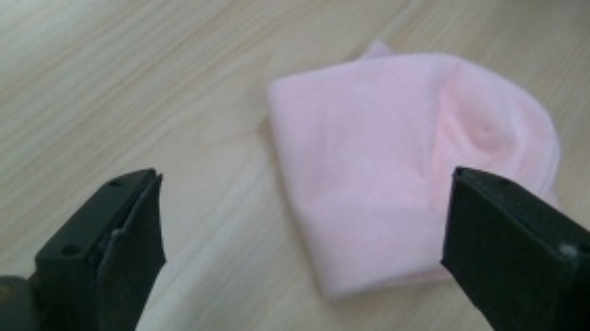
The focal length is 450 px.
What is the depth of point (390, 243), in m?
0.158
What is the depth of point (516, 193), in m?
0.085
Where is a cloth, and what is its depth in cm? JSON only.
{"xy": [388, 118], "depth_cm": 16.9}
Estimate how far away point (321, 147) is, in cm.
16.7
